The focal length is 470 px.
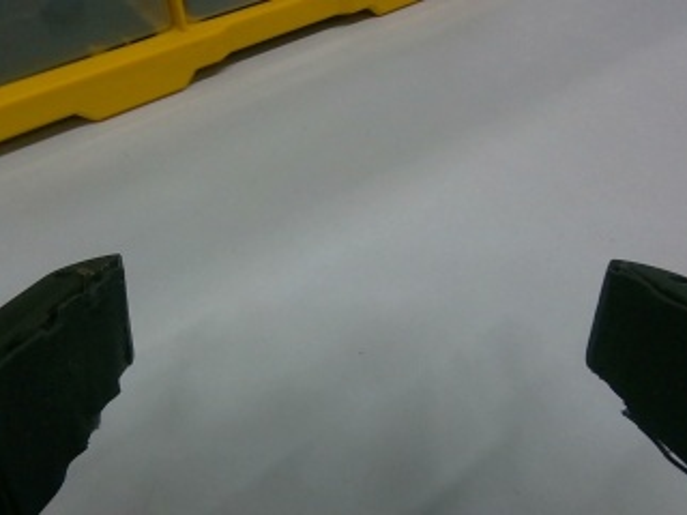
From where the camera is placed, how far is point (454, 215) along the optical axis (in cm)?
19.0

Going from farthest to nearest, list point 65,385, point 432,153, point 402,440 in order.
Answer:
point 432,153 → point 402,440 → point 65,385

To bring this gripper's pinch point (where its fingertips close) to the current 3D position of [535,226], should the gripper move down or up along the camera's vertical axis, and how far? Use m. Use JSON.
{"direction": "up", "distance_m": 0.020}

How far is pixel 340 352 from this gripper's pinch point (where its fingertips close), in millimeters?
42

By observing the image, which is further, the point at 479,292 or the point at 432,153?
the point at 432,153

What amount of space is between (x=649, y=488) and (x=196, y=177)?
189 millimetres

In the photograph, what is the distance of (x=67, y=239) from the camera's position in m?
0.174

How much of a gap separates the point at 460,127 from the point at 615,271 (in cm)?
15.7

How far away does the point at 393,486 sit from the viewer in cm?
12.5

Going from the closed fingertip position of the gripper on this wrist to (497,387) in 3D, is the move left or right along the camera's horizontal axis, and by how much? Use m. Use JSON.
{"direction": "right", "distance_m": 0.044}

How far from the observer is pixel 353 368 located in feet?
0.479

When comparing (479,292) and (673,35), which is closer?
(479,292)

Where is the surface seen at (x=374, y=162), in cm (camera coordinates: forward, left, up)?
(21.0, -1.4, 4.3)

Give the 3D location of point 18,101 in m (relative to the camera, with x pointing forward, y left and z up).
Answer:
(0.193, 0.141, 0.068)

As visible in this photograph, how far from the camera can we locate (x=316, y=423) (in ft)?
0.441

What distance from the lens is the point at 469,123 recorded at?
23.1 centimetres

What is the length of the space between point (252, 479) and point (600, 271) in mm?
139

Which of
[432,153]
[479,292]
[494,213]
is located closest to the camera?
[479,292]

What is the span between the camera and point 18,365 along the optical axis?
0.190 feet

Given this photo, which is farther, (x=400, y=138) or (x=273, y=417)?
(x=400, y=138)

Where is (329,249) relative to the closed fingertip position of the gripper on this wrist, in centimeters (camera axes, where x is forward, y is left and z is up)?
(6.2, 0.8, 1.0)

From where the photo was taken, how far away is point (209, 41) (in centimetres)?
23.8

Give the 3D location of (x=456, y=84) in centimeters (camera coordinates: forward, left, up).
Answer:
(25.4, -6.0, 9.3)

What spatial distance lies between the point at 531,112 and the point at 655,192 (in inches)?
2.70

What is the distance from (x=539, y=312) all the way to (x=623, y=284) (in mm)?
81

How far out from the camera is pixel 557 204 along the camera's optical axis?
0.196 meters

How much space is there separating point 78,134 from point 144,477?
0.169 meters
